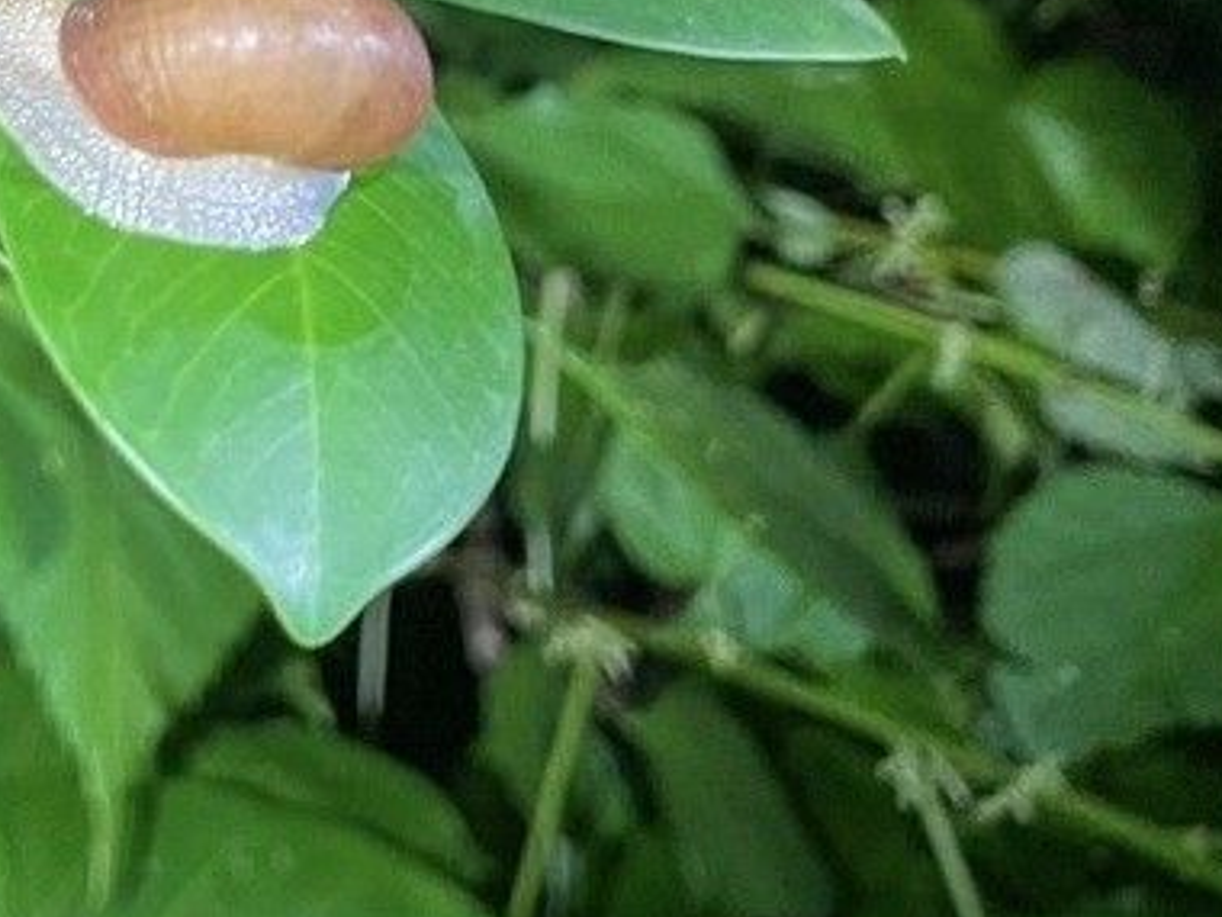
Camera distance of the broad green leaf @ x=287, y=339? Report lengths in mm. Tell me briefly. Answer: I'd say 222 millimeters.
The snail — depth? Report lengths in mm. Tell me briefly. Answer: Roughly 234 millimeters from the viewpoint.
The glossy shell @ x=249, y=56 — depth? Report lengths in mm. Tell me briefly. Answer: 224 millimeters or so.
